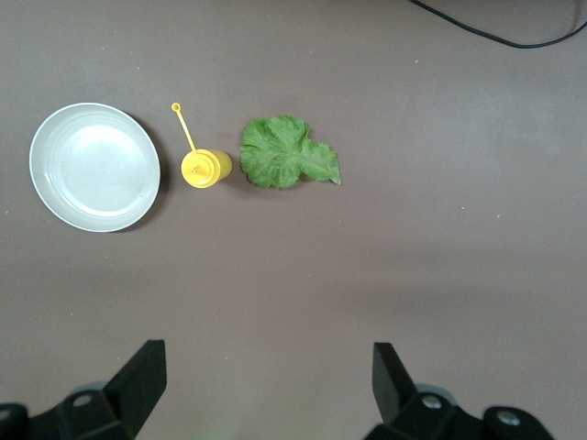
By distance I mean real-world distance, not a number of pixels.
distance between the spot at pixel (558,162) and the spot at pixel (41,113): 84.1 centimetres.
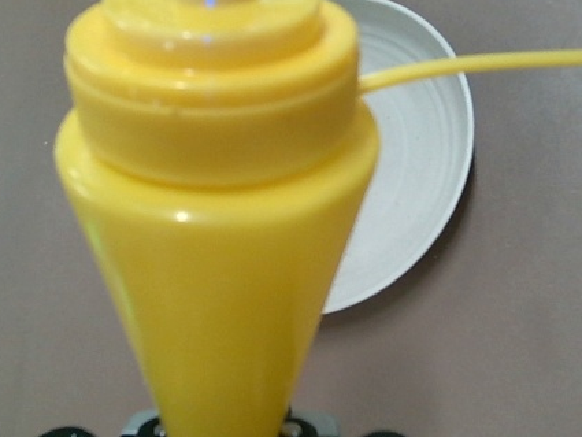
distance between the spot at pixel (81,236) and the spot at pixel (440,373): 28.0 centimetres.
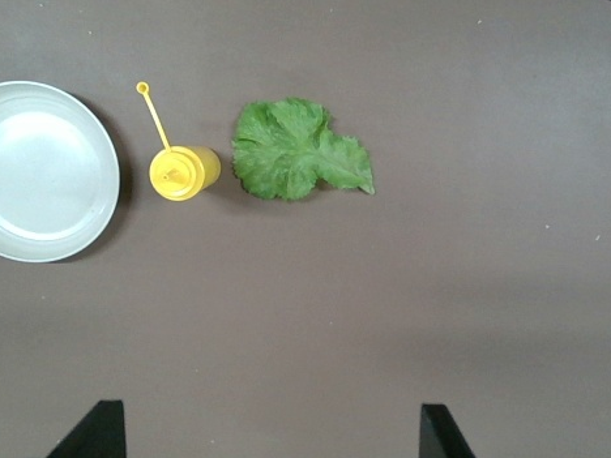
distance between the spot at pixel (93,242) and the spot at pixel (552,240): 54.4 centimetres.
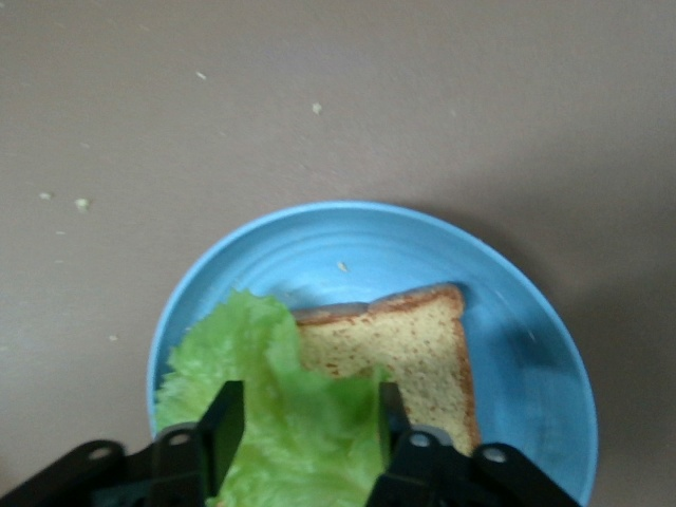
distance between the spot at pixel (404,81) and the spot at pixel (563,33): 6.6 centimetres.
